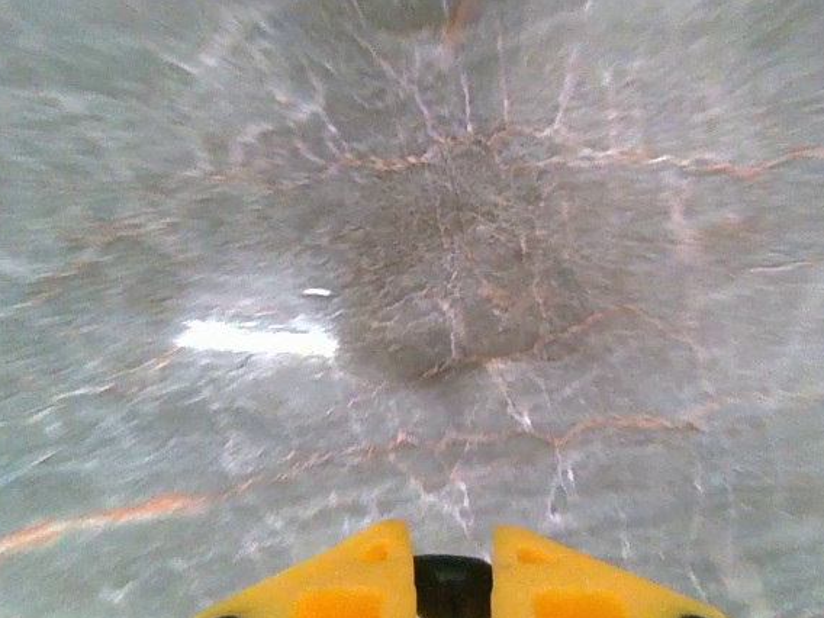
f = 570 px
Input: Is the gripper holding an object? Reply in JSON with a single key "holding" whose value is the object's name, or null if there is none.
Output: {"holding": null}
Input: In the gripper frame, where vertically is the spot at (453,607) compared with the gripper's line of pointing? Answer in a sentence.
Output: You need 0.3 centimetres down.
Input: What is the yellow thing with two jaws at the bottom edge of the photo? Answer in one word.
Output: gripper
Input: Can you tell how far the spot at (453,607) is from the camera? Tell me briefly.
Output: About 8.8 centimetres from the camera.
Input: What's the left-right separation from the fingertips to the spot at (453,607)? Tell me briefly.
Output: From here, 0.1 centimetres left.
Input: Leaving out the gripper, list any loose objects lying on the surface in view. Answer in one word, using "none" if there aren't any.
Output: none
